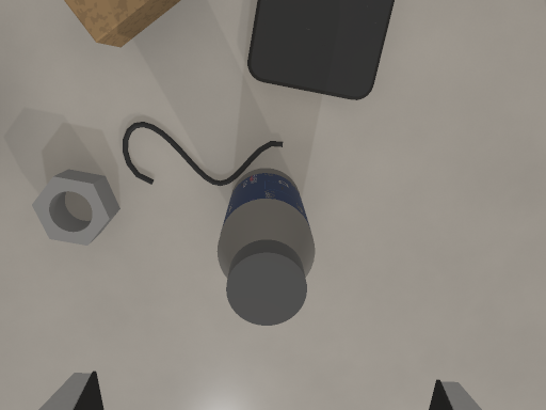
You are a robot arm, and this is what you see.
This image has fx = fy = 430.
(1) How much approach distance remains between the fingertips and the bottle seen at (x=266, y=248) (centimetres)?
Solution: 5.8cm
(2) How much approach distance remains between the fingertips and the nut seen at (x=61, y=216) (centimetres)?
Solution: 15.3cm
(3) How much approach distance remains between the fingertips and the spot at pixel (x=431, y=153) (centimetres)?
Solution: 17.5cm
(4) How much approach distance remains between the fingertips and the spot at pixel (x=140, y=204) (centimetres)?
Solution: 16.5cm
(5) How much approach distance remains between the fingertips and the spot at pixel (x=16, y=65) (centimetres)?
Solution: 17.6cm
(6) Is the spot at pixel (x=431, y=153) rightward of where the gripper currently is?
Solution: Yep
